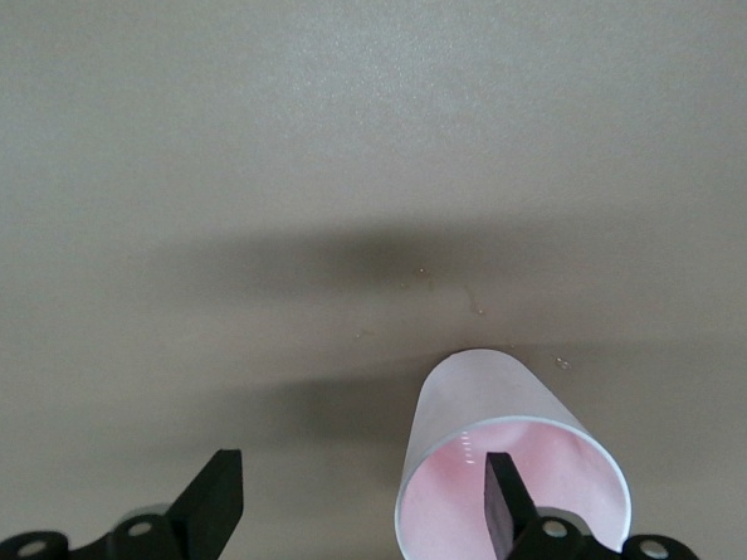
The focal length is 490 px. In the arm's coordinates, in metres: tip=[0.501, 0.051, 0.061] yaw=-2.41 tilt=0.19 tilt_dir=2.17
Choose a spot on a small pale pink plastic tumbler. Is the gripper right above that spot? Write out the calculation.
Small pale pink plastic tumbler: at (482, 404)
Going straight down, the gripper lands at: (376, 374)
Offset right in the image ≈ 0.040 m
Offset up in the image ≈ 0.019 m (measured parallel to the ground, though from here the point appears below the landing spot)
Image right, in the arm's axes = (cos(yaw), sin(yaw)) = (cos(-2.41), sin(-2.41)) = (-0.744, -0.668)
Image up, in the arm's axes = (-sin(yaw), cos(yaw)) = (0.668, -0.744)
Move = offset right × image right + offset up × image up = 0.040 × (-0.744, -0.668) + 0.019 × (0.668, -0.744) = (-0.017, -0.041) m
Goal = tip + move = (0.501, 0.051) + (-0.017, -0.041) = (0.484, 0.010) m
Distance to move = √((-0.017)² + (-0.041)²) = 0.044 m
Lined up (within 0.02 m)? 0.044 ≥ 0.02, so no
